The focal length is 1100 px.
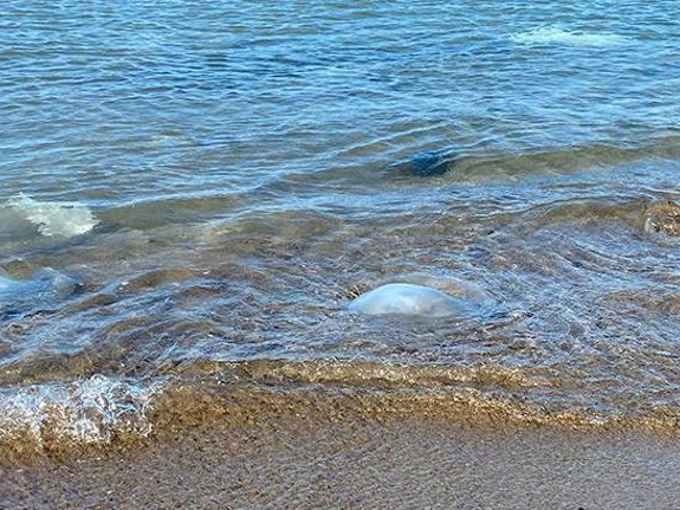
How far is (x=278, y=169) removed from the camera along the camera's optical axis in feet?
34.6

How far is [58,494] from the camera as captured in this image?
512 centimetres

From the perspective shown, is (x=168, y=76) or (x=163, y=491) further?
(x=168, y=76)

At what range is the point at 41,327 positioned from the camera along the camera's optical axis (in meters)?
7.02

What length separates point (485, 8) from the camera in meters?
18.9

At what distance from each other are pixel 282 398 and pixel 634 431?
189 cm

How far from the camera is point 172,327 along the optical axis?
698 centimetres

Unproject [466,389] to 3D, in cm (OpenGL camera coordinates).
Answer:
(70, -75, -605)

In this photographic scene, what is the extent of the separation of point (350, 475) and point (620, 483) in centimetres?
127

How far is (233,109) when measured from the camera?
12.6 meters

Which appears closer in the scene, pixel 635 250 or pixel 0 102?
pixel 635 250

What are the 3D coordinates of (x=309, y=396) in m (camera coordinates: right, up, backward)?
(-0.17, -0.78, -6.03)

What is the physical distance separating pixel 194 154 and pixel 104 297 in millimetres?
3640

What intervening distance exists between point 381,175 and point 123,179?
242cm

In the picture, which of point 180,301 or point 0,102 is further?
point 0,102

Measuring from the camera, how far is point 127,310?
7289mm

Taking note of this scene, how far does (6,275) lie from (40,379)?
2136 mm

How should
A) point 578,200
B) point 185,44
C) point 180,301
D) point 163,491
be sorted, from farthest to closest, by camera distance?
point 185,44 → point 578,200 → point 180,301 → point 163,491

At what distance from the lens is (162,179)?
33.7 ft

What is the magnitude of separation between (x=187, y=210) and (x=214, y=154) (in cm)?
161

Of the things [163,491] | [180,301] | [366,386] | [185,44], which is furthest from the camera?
[185,44]

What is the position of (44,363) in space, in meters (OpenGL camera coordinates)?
(-1.73, -0.64, -6.48)

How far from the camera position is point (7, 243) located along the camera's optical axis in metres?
8.84
